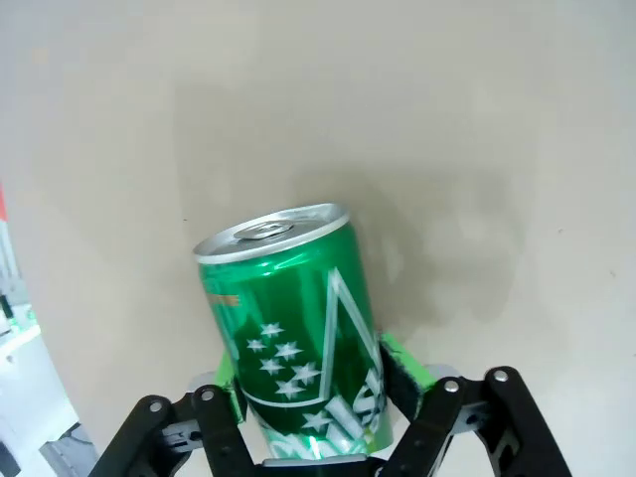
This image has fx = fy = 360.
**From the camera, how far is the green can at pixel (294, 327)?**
9.3 cm.

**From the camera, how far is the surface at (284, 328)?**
9.3 cm.

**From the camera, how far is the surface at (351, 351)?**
10.0 cm.

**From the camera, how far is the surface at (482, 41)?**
10.5 cm.

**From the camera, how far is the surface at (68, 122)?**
14.0 cm.

